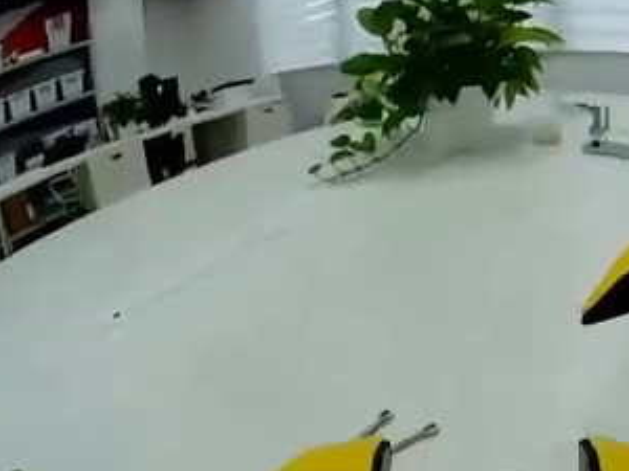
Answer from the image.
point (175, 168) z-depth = 141.0 in.
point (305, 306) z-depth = 15.6 in.
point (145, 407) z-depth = 12.1 in.
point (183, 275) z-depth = 20.3 in.
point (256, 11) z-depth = 151.5 in.
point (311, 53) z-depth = 135.0 in.
